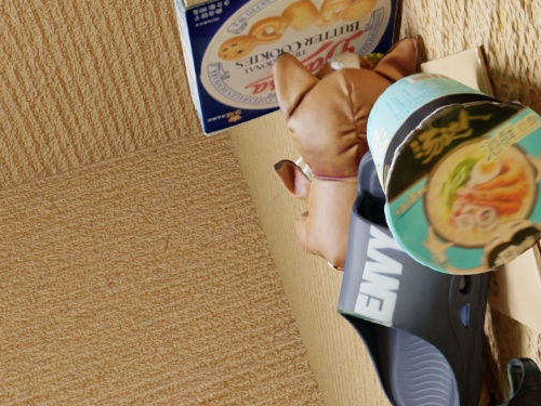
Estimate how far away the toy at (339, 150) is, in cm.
84.6
